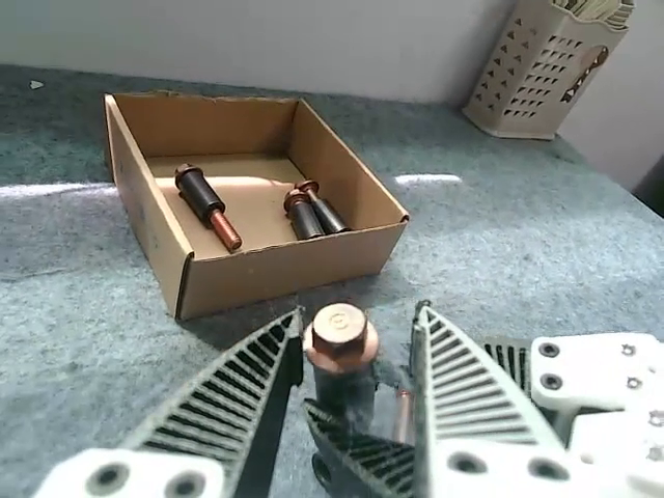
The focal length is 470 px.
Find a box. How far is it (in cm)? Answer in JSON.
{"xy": [280, 275], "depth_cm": 27.1}
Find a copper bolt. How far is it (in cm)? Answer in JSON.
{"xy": [340, 337], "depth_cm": 12.0}
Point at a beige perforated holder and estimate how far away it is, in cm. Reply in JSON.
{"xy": [545, 63], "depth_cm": 56.5}
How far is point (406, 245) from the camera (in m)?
0.371
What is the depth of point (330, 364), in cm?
12.3
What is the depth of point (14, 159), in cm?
30.4
